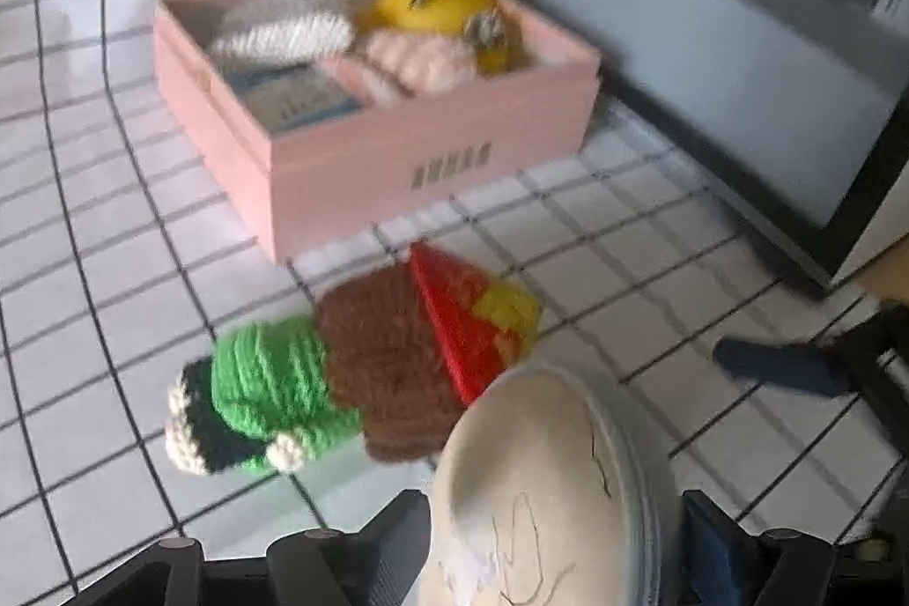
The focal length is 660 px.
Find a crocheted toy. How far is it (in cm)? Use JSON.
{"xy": [398, 349], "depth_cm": 20.2}
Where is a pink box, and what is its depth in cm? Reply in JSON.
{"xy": [310, 186], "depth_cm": 25.7}
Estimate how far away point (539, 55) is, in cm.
36.1
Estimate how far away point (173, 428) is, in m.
0.198
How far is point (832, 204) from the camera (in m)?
0.306
